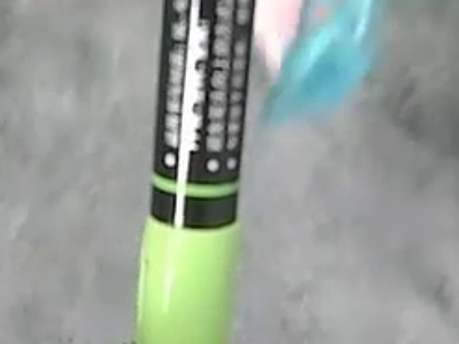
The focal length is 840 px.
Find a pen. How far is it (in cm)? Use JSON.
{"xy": [209, 60], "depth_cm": 10.7}
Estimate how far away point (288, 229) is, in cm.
19.9
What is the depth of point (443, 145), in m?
0.19
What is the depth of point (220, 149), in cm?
11.2
